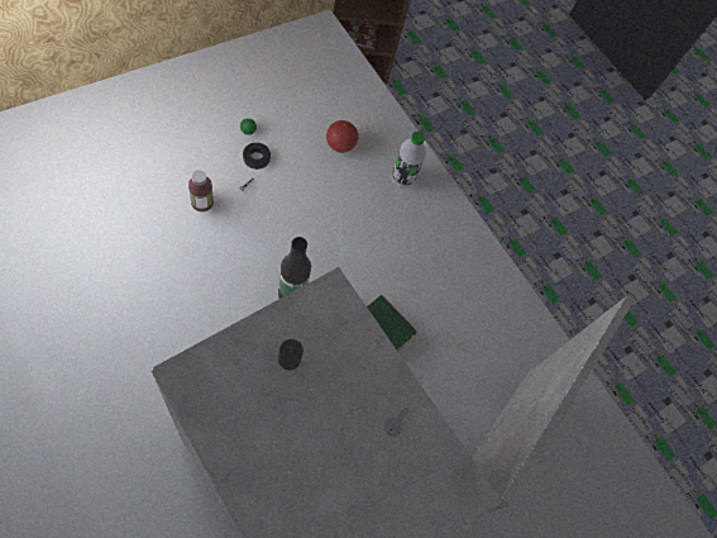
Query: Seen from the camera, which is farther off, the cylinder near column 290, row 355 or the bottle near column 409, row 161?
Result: The bottle lies farther out.
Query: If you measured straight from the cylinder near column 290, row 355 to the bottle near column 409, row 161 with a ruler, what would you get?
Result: Looks like 0.73 m.
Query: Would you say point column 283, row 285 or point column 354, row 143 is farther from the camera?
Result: Point column 354, row 143 lies farther out.
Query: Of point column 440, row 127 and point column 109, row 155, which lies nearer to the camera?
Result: Point column 109, row 155, I think.
